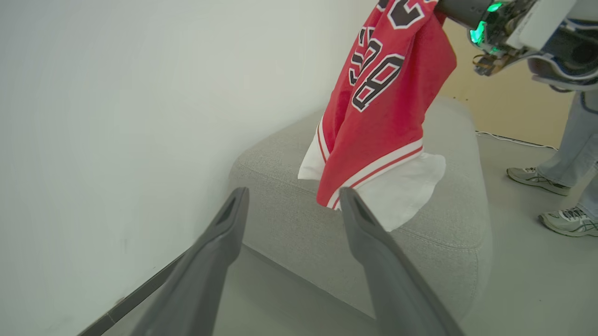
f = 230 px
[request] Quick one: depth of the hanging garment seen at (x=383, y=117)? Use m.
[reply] 0.222 metres.
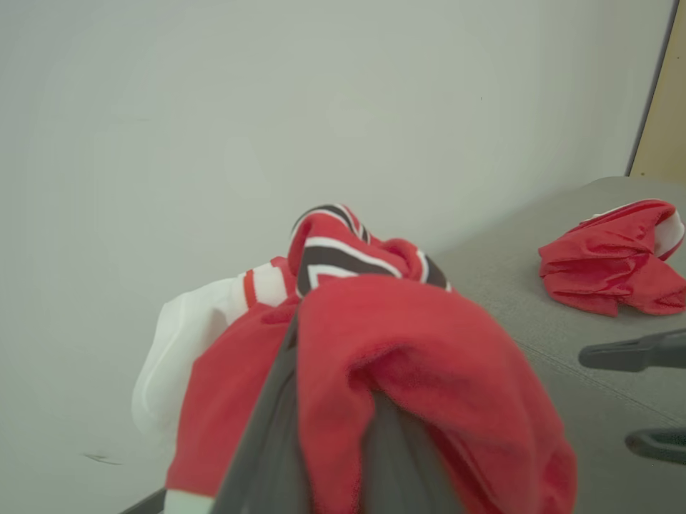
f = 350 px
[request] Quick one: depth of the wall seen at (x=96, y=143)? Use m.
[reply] 0.347 metres.
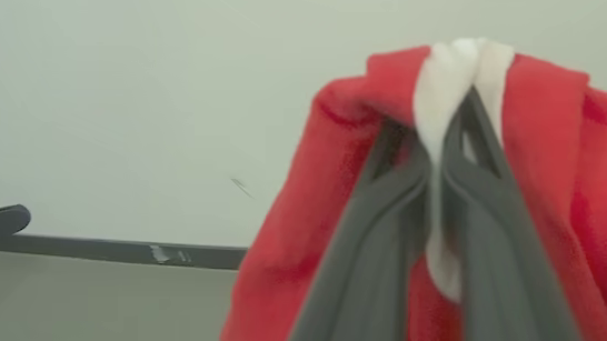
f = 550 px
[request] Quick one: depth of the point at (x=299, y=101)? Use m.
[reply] 0.689 metres.
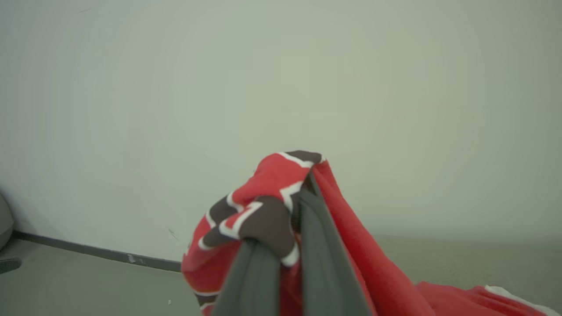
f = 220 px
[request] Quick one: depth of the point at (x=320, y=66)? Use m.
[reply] 0.431 metres.
